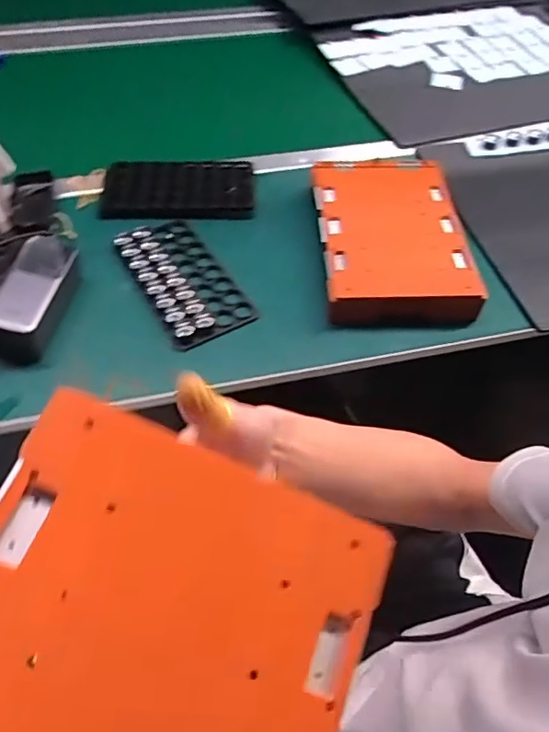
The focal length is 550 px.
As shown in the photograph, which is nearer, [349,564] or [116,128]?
[349,564]

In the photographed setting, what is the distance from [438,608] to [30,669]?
0.419 metres

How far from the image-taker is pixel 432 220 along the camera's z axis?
64.2 cm

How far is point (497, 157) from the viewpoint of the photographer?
2.454 feet

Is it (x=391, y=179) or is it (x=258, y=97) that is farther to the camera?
(x=258, y=97)

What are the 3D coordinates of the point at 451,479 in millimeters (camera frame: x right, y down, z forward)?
(149, 95, 467)

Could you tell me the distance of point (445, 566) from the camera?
58.3 cm

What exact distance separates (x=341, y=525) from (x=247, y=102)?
3.624ft

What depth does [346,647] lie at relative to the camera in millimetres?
238

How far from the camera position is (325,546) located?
0.826 ft

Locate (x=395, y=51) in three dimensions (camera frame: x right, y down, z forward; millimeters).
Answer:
(199, -514, 908)

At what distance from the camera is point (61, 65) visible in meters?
1.011

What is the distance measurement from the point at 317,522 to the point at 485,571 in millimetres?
466

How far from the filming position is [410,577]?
21.93 inches

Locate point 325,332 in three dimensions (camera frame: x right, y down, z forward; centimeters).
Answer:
(5.4, -3.6, 59.8)

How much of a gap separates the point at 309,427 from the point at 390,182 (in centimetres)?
40.0

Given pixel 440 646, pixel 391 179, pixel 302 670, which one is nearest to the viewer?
pixel 302 670

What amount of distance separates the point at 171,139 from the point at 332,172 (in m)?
0.715

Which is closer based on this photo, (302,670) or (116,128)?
(302,670)

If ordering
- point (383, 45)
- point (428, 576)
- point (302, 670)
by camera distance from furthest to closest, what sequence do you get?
point (383, 45), point (428, 576), point (302, 670)

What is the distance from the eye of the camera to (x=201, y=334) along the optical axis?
0.584m

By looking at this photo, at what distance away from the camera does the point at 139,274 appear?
62.8cm

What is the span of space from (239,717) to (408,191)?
1.949 ft
